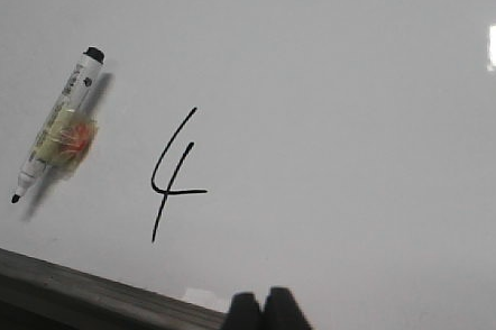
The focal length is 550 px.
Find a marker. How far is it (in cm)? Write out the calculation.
Position in the image: (85, 72)
Endpoints: (15, 202), (98, 51)
Size in pixels = sqrt((98 - 15)^2 + (202 - 51)^2) = 172 px
Real size ≈ 13.8 cm
Distance = focal length * real size / size in pixels = 550 * 13.8 / 172 = 44.1 cm
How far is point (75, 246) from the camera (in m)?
0.399
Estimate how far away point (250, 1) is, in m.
0.392
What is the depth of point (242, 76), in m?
0.375
